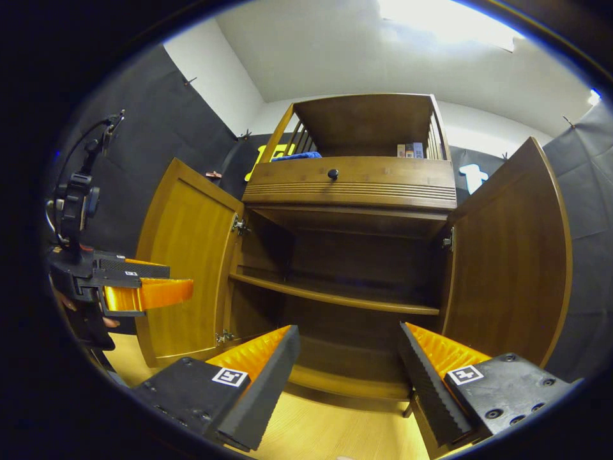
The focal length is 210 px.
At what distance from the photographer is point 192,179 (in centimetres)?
39.1

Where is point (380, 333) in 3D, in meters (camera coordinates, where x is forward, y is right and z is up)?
(0.657, 0.265, -0.454)

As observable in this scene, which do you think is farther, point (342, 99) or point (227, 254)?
point (342, 99)

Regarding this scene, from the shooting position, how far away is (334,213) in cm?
48.7

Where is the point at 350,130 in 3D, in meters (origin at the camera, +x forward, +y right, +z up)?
(0.843, 0.182, 0.532)

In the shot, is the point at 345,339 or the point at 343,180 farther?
the point at 345,339

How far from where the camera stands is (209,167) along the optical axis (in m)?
1.12

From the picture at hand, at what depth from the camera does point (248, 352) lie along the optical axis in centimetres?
9.9

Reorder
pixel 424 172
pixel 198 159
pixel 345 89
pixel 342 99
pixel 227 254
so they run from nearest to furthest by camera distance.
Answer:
pixel 424 172, pixel 227 254, pixel 342 99, pixel 198 159, pixel 345 89

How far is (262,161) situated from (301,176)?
0.686 feet

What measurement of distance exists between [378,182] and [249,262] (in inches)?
18.31

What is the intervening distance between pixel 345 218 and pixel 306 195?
0.12 m

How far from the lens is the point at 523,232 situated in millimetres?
114

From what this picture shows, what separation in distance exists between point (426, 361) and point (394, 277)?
0.69m

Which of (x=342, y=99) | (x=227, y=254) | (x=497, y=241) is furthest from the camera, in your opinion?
(x=342, y=99)

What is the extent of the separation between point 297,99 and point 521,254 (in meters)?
2.56

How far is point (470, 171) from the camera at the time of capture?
0.82 metres

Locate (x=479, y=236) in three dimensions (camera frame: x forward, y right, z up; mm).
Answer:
(215, 243, -9)

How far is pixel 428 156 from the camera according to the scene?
711 millimetres

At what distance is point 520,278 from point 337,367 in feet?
2.05

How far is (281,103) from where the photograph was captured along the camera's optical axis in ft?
6.55

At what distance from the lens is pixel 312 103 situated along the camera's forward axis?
2.375 ft

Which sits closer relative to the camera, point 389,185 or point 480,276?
point 480,276
